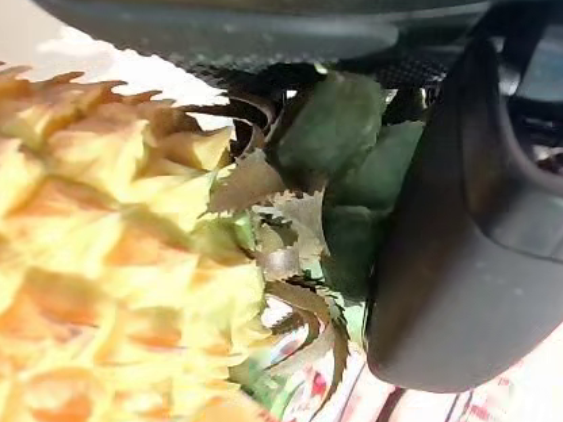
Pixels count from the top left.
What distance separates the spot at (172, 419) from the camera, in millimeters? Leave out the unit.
107
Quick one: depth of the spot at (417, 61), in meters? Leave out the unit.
0.066
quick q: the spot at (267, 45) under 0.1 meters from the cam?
Yes.
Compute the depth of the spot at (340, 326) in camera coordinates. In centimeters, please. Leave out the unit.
9.6
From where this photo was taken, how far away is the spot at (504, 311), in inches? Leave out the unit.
2.4
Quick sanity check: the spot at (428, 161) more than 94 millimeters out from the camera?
No.
